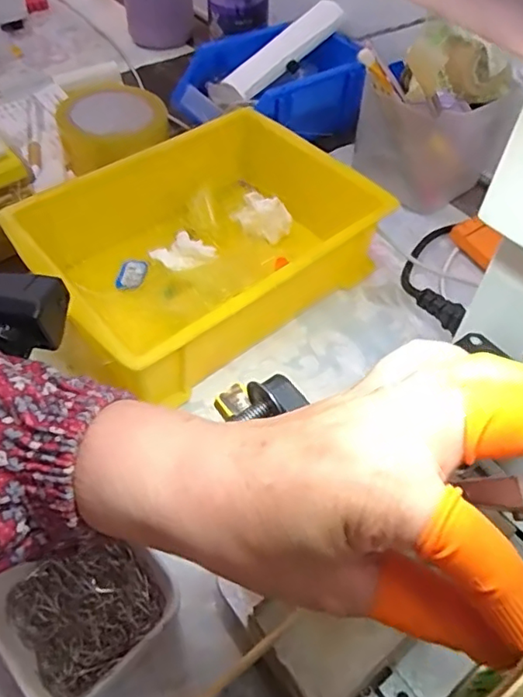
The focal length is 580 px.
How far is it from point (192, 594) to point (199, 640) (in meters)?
0.022

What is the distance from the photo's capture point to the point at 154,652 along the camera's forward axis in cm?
30.6

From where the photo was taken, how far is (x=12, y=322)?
25.6 centimetres

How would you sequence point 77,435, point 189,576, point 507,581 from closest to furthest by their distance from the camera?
point 507,581, point 77,435, point 189,576

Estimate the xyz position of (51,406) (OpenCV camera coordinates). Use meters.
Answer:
(-0.078, 0.021, 0.214)

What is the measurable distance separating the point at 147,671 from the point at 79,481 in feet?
0.516

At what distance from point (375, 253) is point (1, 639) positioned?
0.386m

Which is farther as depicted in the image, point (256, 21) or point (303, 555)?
point (256, 21)

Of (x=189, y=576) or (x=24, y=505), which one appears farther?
(x=189, y=576)

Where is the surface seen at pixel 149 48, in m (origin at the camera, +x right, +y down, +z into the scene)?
(-0.152, -0.408, 0.746)

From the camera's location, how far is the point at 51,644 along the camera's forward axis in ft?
0.970

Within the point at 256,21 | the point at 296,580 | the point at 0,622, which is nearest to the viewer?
the point at 296,580

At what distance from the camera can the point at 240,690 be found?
29.8cm

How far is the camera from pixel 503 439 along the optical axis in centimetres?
16.0

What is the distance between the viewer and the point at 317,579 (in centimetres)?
17.2

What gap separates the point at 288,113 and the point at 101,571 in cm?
42.6

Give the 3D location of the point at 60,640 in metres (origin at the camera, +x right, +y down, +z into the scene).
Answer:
(-0.099, 0.142, 0.296)

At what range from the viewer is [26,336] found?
267 millimetres

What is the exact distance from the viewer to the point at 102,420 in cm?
21.1

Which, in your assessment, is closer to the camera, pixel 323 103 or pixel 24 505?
pixel 24 505

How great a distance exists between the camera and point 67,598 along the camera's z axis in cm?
30.8

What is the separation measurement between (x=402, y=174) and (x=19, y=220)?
1.134ft

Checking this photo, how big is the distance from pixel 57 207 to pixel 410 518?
1.167 ft
